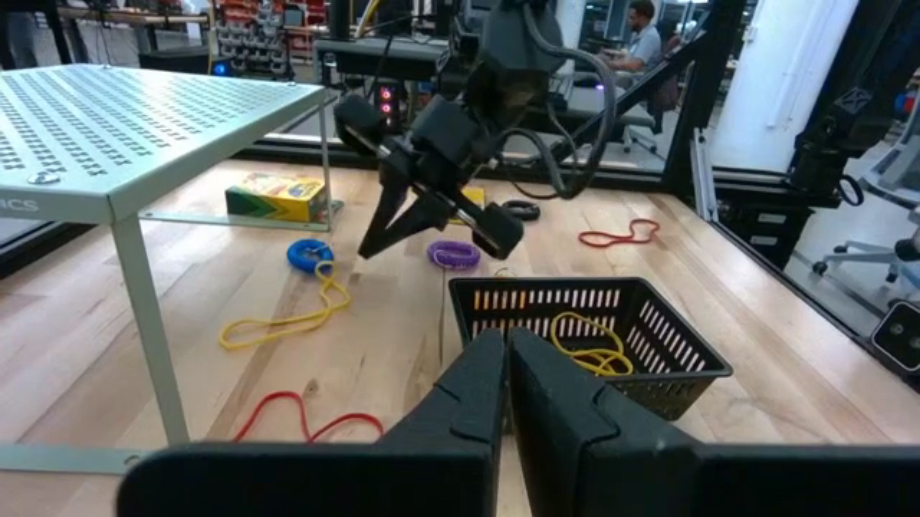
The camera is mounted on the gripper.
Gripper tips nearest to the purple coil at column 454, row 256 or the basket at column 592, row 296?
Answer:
basket
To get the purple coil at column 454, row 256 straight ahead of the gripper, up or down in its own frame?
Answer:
down
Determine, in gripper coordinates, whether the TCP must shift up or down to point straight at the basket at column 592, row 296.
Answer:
down
